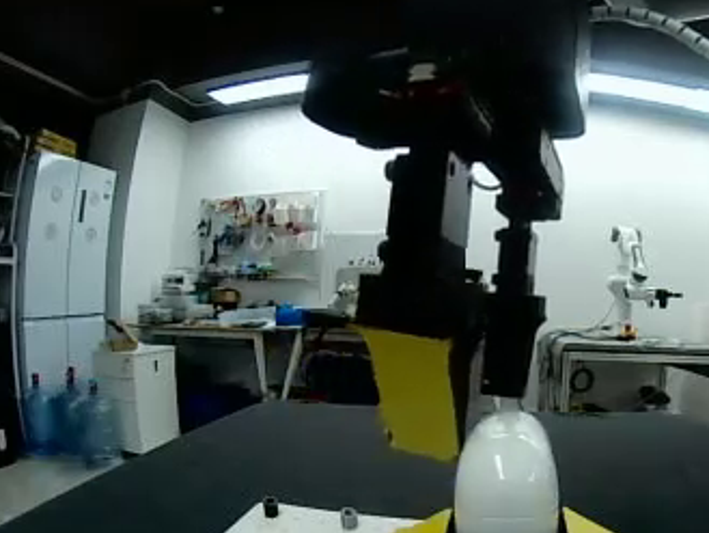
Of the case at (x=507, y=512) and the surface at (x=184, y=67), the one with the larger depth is the surface at (x=184, y=67).
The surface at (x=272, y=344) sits 3.17 metres from the camera.
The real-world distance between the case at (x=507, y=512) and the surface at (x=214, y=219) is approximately 3.87 metres.
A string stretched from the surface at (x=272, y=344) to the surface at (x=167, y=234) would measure 1.51 metres.
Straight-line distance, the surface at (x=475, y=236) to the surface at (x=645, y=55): 1.79 metres.
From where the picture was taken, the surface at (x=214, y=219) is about 3.72 metres away.
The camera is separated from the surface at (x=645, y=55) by 2.44 metres.
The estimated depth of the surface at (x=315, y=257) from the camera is 3.36 metres.
